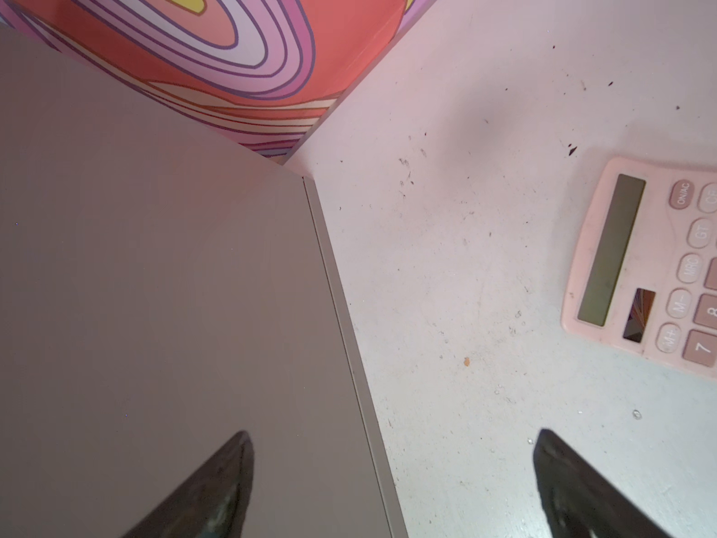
Q: how far left-right is the calculator relative to the hand
Answer in centimeters. A rough figure will do. Tell me briefly.
A: About 20 cm to the right.
